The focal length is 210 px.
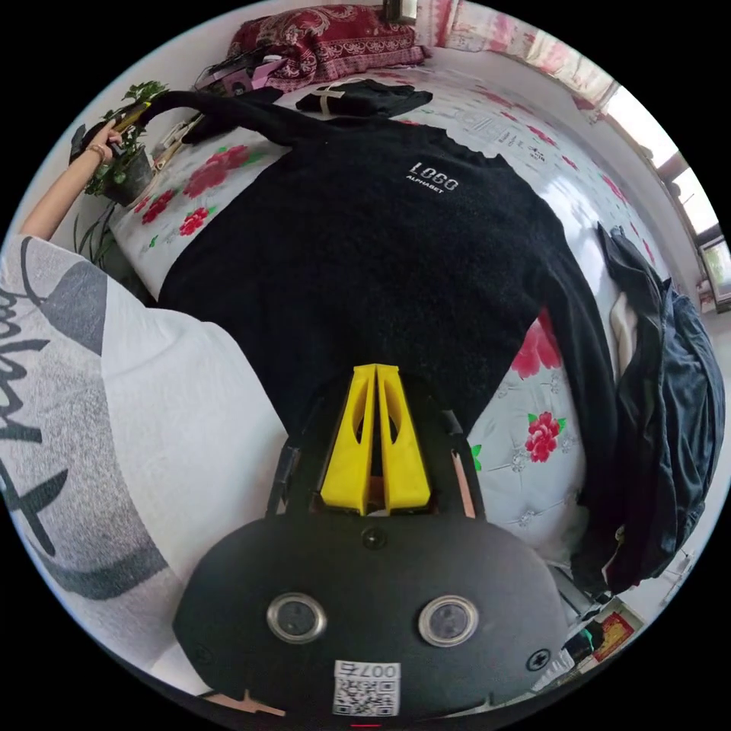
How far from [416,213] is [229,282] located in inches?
11.71

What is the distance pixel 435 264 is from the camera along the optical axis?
0.850ft

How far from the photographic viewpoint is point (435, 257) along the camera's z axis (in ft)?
0.851

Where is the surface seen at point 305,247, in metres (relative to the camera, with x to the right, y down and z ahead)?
(-0.085, -0.175, 0.263)

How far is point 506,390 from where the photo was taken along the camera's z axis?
10.38 inches

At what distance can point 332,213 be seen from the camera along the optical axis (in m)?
0.268

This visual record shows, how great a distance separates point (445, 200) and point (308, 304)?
28.1cm

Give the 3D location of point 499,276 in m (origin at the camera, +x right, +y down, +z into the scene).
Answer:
(0.194, -0.141, 0.256)

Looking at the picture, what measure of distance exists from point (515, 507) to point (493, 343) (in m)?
0.261

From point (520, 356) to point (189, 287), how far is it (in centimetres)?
52.5

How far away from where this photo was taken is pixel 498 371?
25.0 cm

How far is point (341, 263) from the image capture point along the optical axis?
0.260 m

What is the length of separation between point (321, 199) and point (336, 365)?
0.272 m

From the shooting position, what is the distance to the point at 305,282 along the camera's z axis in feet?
0.844

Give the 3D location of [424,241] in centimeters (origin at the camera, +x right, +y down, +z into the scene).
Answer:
(8.2, -18.6, 26.1)

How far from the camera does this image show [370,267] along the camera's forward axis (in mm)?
259

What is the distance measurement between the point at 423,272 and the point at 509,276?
0.450ft

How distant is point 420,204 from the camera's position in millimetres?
266
